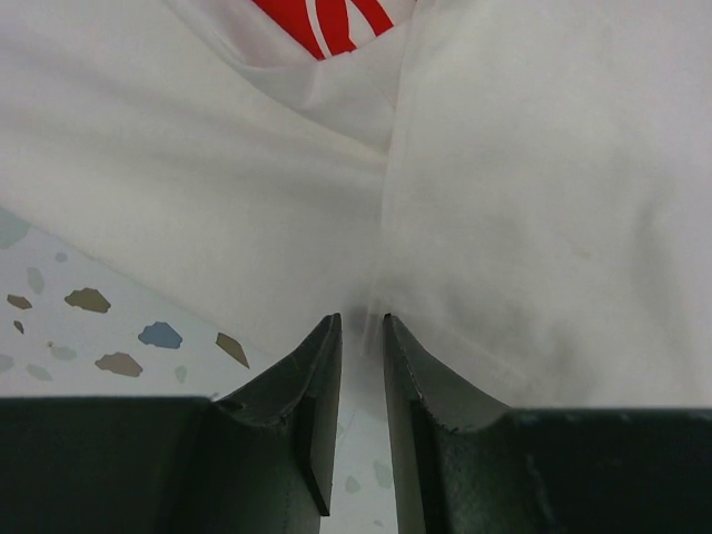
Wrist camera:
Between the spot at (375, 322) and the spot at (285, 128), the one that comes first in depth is the spot at (285, 128).
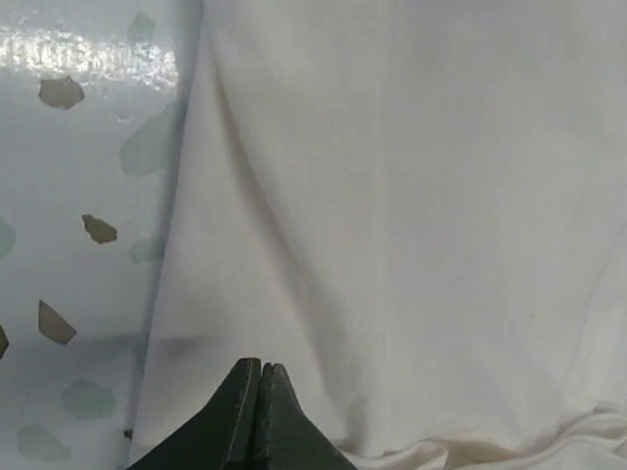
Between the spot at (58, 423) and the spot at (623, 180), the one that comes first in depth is the spot at (58, 423).
